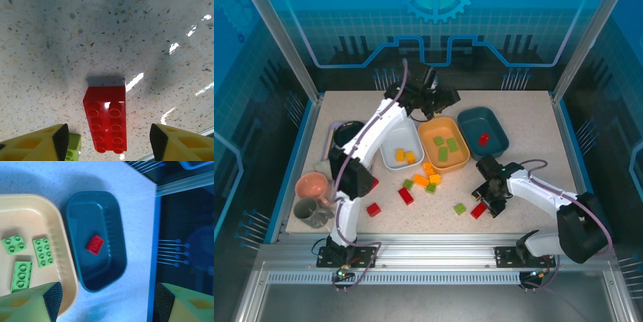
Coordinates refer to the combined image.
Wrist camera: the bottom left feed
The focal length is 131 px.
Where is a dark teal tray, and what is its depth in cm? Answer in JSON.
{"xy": [90, 214], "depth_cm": 37.9}
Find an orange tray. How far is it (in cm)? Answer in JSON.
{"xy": [30, 218], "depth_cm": 27.7}
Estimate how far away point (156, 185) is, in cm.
62.1
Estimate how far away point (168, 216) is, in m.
0.64
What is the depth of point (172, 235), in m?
0.62
